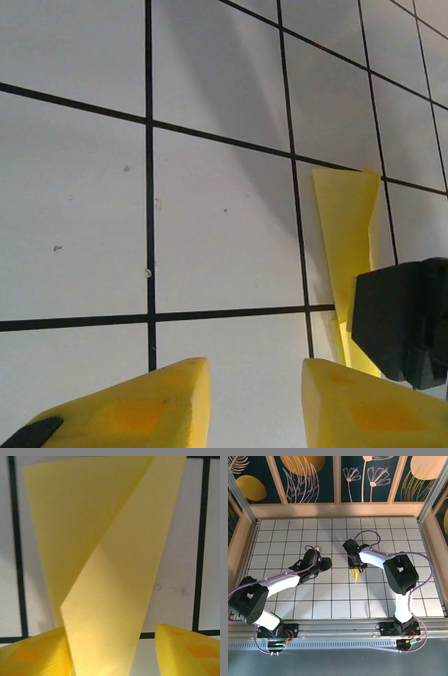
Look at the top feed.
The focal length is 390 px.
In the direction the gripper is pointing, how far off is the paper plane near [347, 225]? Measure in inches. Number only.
7.2
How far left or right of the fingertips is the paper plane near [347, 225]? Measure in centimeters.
6.7 to the right
